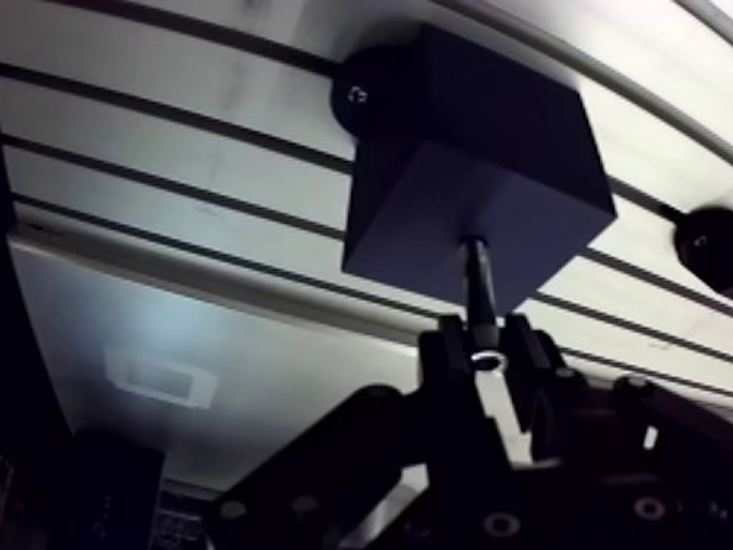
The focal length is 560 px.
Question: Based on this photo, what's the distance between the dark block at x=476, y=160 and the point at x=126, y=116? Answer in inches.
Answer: Best guess: 6.8 inches.

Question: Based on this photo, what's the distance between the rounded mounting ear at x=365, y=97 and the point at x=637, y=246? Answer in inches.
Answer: Best guess: 7.1 inches.

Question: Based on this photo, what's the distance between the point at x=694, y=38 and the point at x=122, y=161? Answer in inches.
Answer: Best guess: 10.9 inches.

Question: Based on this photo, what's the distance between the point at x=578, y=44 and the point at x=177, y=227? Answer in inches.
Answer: Best guess: 9.1 inches.

